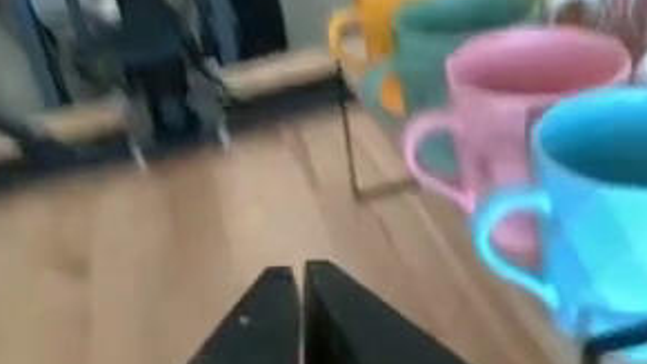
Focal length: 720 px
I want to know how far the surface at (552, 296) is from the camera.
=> approx. 0.351 m
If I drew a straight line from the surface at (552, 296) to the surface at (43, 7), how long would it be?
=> approx. 2.076 m
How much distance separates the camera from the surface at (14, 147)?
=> approx. 0.900 m
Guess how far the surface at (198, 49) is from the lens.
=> approx. 0.867 m
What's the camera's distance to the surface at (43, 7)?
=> approx. 2.100 m
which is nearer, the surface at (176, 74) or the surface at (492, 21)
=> the surface at (492, 21)
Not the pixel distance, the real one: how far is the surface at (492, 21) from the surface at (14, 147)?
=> approx. 0.657 m
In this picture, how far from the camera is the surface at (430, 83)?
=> approx. 0.455 m
